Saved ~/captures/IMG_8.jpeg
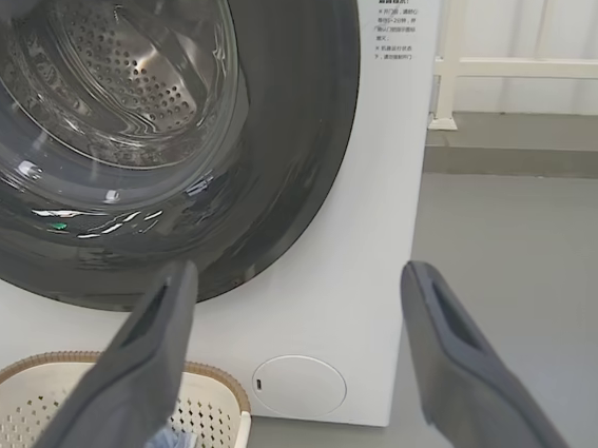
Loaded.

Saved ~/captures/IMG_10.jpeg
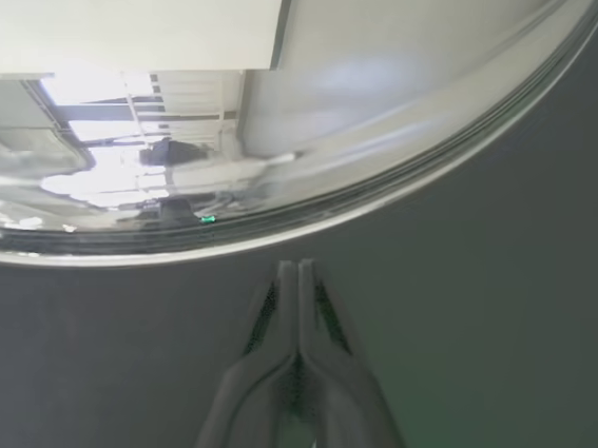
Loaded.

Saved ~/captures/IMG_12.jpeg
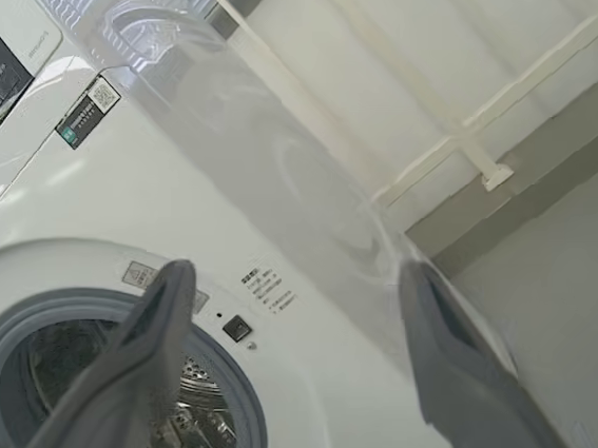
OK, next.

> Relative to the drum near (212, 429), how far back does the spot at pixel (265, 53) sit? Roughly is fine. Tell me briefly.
The spot at pixel (265, 53) is farther by 63 cm.
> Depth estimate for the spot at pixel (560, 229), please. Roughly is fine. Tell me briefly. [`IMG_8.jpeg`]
It's roughly 102 cm from the lens.
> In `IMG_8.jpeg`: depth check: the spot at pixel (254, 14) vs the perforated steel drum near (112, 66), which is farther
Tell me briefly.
That's the perforated steel drum near (112, 66).
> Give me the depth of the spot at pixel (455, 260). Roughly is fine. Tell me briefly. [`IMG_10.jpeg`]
13 cm from the camera.
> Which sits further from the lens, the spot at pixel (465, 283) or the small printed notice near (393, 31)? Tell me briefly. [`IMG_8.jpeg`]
The spot at pixel (465, 283) is farther.
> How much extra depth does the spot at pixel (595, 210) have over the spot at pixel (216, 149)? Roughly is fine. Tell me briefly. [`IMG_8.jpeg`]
I'd say 62 cm.
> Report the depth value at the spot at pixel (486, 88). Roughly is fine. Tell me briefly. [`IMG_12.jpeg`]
I'd say 119 cm.
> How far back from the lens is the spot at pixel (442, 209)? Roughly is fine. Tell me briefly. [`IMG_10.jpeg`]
That's 13 cm.
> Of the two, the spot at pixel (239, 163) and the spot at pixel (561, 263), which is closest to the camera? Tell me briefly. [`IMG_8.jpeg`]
The spot at pixel (239, 163), it seems.
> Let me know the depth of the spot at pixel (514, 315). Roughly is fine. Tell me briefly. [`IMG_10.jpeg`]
13 cm, roughly.
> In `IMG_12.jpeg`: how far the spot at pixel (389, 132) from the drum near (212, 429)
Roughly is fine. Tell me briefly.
approx 86 cm
